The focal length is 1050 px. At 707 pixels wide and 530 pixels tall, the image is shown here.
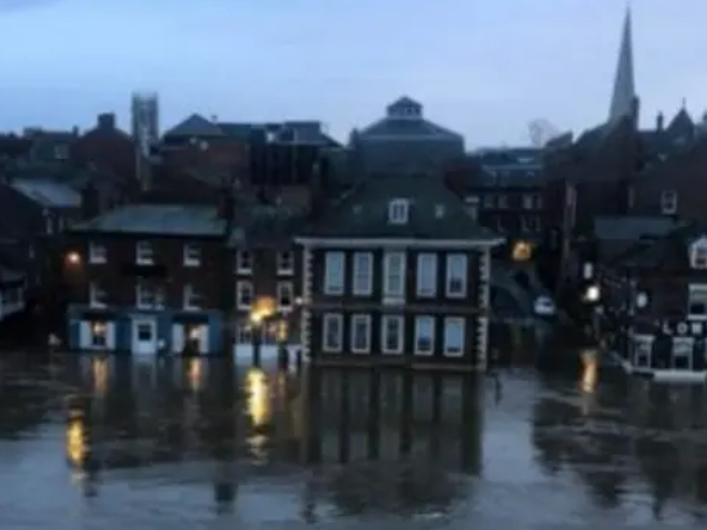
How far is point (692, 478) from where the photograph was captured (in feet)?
98.3

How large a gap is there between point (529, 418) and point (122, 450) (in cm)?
1440

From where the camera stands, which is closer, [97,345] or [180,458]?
[180,458]

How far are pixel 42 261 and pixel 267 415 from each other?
90.6ft

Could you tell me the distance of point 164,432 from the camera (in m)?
33.4

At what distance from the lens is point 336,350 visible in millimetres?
46314

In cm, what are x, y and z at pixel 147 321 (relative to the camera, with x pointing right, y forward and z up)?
(-980, 4923, -267)

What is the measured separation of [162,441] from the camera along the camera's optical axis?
106 ft

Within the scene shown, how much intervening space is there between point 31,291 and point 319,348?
66.8 feet

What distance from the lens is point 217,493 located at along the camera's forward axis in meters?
26.9

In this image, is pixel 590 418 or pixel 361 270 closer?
pixel 590 418

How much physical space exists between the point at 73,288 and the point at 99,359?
6143 millimetres

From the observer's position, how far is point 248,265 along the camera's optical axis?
4959 cm

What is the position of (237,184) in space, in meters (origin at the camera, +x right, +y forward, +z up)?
(-7.90, 71.24, 5.53)

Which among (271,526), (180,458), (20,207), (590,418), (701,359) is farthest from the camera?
(20,207)

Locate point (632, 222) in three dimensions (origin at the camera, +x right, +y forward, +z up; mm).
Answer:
(15832, 60345, 2411)

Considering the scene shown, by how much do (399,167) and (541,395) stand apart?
3657 centimetres

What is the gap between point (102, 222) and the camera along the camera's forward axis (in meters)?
50.5

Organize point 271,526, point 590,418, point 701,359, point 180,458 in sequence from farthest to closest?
point 701,359, point 590,418, point 180,458, point 271,526

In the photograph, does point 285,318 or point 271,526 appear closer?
point 271,526

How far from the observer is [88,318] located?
162 feet

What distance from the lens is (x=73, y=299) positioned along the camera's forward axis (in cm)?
5121

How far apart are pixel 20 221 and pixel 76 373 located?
58.5 ft
